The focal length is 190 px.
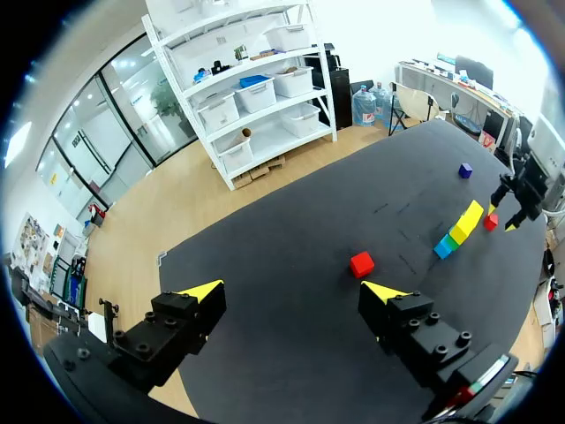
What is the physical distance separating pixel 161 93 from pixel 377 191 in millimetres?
2978

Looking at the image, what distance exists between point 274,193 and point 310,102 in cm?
157.6

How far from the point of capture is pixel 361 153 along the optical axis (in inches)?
18.48

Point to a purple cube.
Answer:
(465, 170)

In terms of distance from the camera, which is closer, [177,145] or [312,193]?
[312,193]

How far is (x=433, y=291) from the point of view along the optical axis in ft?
0.77

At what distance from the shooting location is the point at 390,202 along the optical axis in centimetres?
36.0

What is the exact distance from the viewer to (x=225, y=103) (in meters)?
1.06

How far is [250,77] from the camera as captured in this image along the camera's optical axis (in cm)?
117.7

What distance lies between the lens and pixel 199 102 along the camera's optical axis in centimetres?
125.4

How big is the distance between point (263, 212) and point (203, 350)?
0.32 metres

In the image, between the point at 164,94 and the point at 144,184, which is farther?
the point at 144,184

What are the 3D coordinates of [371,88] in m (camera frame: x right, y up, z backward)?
(0.956, 1.513, -1.685)

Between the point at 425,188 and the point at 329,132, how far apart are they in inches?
57.75

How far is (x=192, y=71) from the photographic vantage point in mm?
1032

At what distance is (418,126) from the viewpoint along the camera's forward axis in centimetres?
51.2

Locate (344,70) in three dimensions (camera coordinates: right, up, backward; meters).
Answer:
(0.502, 1.359, -1.290)
